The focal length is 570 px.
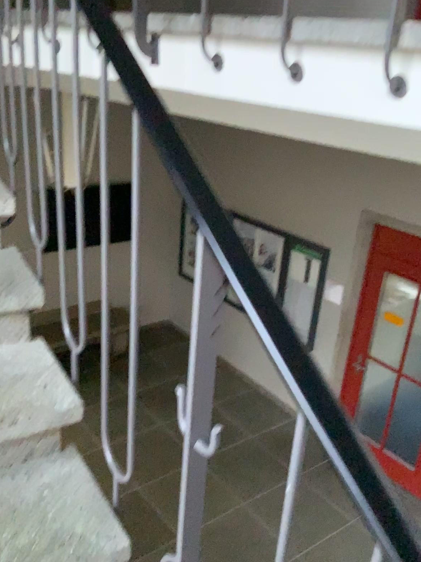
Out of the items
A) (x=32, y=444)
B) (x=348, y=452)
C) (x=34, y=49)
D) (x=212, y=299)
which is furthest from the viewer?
(x=34, y=49)

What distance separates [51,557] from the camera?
3.68 feet

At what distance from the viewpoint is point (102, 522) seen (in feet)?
3.98

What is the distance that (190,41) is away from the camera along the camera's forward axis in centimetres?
167

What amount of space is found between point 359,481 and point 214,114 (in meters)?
1.39

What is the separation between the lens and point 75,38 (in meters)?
1.92

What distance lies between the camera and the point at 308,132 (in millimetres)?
1585

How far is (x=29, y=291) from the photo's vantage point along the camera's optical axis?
60.3 inches

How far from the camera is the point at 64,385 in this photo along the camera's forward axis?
1.42 metres

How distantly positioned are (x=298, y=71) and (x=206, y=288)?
33.9 inches

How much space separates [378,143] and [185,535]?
1.03 m

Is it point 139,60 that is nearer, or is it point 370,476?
point 370,476

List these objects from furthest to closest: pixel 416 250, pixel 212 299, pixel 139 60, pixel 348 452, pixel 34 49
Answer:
pixel 416 250 > pixel 139 60 > pixel 34 49 > pixel 212 299 > pixel 348 452

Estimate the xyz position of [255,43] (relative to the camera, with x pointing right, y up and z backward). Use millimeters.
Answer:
(116, 617, -1512)

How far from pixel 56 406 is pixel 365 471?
2.97 feet

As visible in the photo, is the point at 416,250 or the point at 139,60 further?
the point at 416,250

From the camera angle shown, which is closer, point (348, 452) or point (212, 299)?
point (348, 452)

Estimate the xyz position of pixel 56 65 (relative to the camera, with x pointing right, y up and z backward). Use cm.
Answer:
(-49, 69, -185)

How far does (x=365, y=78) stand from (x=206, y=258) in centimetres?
77

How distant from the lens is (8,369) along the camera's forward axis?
4.65ft

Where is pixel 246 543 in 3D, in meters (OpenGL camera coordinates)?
(0.30, -2.12, -4.57)

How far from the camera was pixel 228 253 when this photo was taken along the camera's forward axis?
73 cm

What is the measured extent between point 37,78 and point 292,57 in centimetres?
72
